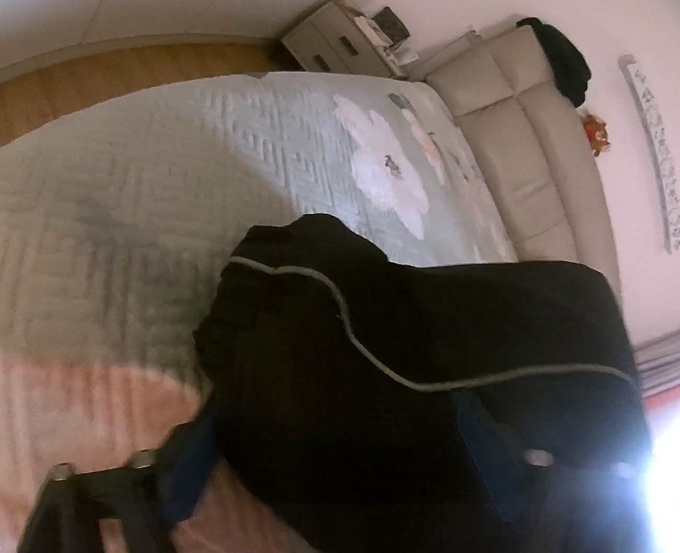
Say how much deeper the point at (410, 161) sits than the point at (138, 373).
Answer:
0.334m.
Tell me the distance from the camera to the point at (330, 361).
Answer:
0.093m.
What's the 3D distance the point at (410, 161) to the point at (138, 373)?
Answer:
0.420m.
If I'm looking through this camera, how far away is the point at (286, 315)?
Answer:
0.102m.
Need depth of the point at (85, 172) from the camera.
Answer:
0.094m.
